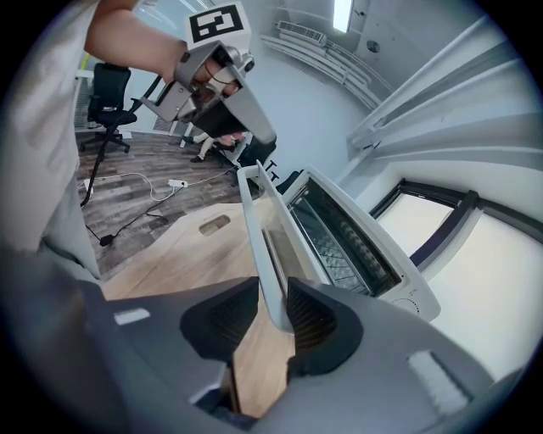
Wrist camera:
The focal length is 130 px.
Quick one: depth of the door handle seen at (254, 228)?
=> Around 0.14 m
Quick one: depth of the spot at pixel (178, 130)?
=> Around 1.92 m
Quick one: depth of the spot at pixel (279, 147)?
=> Around 2.31 m
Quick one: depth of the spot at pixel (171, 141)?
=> Around 1.76 m
